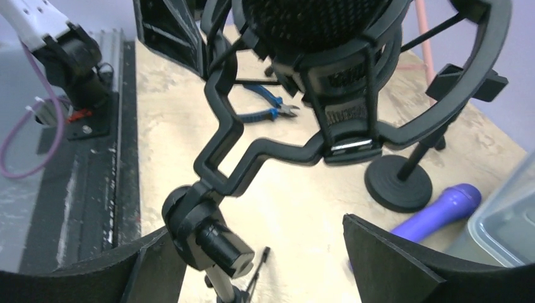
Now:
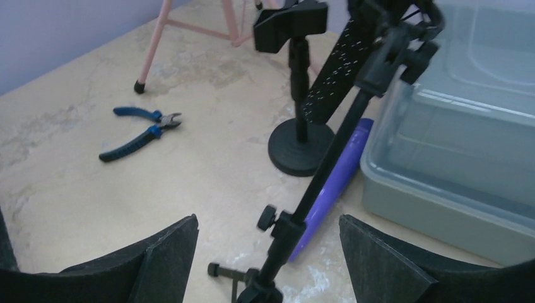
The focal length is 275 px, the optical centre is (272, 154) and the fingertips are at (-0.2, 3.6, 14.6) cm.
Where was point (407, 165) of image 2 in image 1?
[514, 245]
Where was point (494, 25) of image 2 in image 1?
out of view
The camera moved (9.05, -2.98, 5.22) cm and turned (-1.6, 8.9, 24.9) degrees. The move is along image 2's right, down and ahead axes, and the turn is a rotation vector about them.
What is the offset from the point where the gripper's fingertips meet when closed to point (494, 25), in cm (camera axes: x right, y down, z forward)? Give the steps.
In image 1: out of view, so can't triangulate
Estimated depth ~ 23.2 cm
Right of the camera ~ 19.0 cm
Down from the camera ~ -11.1 cm
From the fingertips = (right, down, depth) - fingertips = (19.0, -11.1, 23.2) - (-0.2, 3.6, 14.6) = (19.2, -14.7, 8.6) cm
Would closing now pinch that exact spot? no
